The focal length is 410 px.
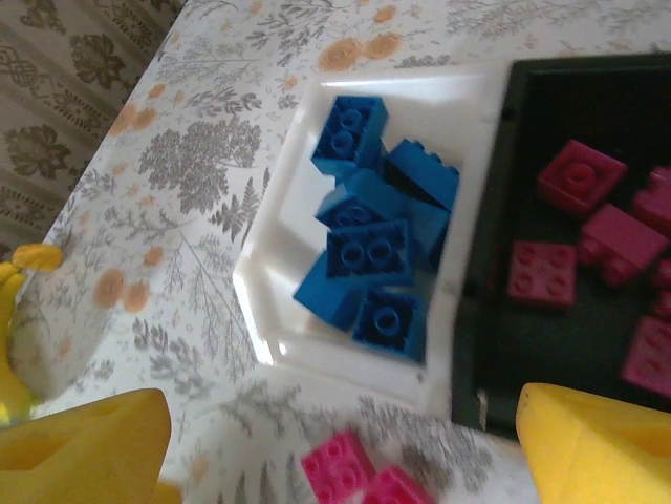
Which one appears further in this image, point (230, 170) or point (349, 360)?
point (230, 170)

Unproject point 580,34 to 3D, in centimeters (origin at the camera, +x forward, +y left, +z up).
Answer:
(28.6, -17.1, 15.3)

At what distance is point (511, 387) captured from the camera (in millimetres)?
220

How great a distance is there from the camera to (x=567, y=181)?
22.6cm

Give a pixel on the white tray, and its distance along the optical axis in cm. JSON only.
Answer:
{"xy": [283, 315], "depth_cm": 25.8}

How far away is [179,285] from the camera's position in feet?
1.142

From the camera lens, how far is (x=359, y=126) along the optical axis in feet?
0.808

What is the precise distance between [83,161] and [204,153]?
0.260 m

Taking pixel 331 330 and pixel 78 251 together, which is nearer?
pixel 331 330

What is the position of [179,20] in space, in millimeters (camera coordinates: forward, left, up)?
(517, 203, 295)

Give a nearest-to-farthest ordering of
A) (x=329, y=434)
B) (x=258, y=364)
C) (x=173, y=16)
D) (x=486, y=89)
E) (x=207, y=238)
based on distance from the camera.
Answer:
(x=486, y=89)
(x=329, y=434)
(x=258, y=364)
(x=207, y=238)
(x=173, y=16)

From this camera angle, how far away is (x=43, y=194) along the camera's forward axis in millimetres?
514

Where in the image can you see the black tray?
(493, 315)

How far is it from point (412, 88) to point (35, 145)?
0.490 meters

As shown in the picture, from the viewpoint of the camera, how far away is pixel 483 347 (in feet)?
0.633

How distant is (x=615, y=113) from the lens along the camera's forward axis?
0.204 metres

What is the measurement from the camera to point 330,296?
24.9 centimetres

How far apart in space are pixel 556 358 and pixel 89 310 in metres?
0.387

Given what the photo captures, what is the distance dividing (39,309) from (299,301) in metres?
0.321
